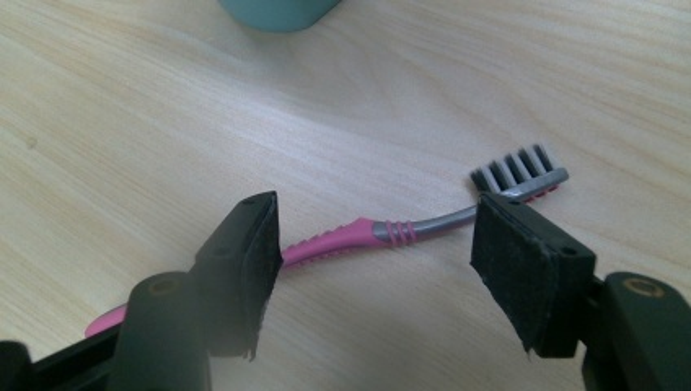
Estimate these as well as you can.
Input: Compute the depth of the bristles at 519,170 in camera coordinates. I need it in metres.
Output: Roughly 0.123 metres.
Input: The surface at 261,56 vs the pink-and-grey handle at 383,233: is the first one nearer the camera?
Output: Nope.
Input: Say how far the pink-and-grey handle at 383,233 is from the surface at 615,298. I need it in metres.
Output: Roughly 0.073 metres.
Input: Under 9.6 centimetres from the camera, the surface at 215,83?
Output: Nope.
